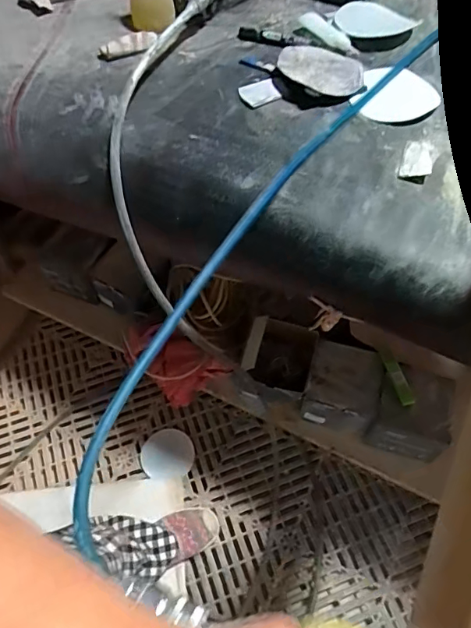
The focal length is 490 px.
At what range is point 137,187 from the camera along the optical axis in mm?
592

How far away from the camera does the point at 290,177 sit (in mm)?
555

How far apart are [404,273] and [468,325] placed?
8.6 centimetres

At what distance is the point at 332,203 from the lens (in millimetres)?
541

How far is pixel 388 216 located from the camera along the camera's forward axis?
0.53m

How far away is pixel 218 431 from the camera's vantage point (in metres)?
1.11

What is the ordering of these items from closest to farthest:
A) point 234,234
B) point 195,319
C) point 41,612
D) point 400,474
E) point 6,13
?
1. point 41,612
2. point 234,234
3. point 6,13
4. point 400,474
5. point 195,319

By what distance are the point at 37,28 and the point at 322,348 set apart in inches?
28.23

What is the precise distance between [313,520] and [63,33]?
994 millimetres

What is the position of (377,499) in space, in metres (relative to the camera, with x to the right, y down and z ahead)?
(0.297, 0.389, 1.022)

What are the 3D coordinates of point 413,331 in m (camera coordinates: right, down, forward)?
(0.197, 0.019, 0.538)

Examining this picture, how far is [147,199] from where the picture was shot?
0.59m

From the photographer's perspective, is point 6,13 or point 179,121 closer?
point 179,121

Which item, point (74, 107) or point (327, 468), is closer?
point (74, 107)

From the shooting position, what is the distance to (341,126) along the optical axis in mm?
594

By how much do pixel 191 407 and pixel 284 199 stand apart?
701 millimetres

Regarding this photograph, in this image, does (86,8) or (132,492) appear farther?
(132,492)

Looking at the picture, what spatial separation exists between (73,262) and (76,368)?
0.27 m

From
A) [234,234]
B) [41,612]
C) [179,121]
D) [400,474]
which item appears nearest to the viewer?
[41,612]

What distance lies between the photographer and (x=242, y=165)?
57.6 cm

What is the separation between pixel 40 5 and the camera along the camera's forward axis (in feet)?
2.47

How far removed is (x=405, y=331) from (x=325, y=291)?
0.10m

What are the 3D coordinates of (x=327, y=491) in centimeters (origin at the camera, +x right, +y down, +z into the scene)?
(19.6, 37.9, 104.0)
